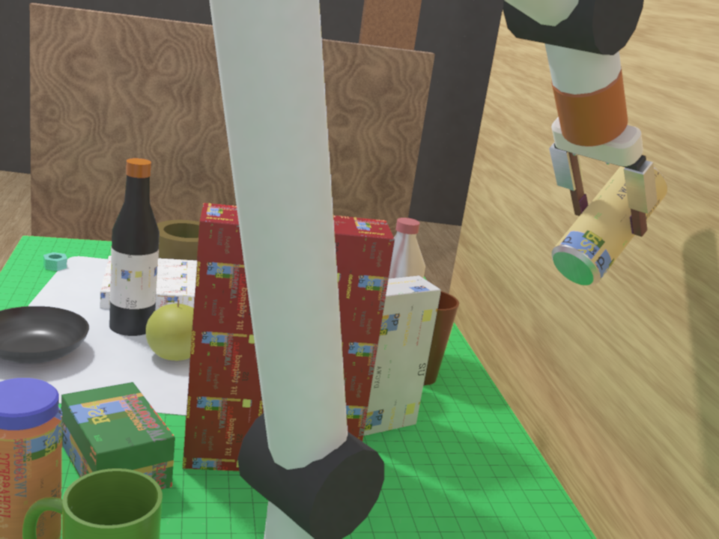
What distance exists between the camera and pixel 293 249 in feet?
1.539

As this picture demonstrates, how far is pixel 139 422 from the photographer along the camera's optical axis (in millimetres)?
792

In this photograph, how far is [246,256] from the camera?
1.604 feet

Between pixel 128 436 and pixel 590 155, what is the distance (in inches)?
19.66

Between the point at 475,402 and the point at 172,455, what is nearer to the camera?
the point at 172,455

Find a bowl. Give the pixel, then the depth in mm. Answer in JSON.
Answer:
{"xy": [40, 333], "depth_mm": 1042}

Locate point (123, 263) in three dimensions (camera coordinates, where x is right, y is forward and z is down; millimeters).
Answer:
(-303, 1046, -7)

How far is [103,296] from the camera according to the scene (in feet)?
3.743

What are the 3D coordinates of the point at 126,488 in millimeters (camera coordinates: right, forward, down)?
(-183, 641, 173)

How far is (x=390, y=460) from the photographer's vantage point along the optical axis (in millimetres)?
895

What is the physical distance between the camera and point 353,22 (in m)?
3.649

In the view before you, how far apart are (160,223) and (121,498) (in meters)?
0.788

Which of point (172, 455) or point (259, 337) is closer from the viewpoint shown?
point (259, 337)

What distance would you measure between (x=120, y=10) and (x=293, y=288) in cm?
347.4

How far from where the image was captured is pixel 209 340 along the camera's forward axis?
77.9 cm

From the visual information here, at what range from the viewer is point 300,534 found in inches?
22.85

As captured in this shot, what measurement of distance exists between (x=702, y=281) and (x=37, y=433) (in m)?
0.627

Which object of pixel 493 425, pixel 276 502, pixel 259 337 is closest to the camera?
pixel 259 337

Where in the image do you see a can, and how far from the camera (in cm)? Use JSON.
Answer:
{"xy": [600, 232], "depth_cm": 76.7}
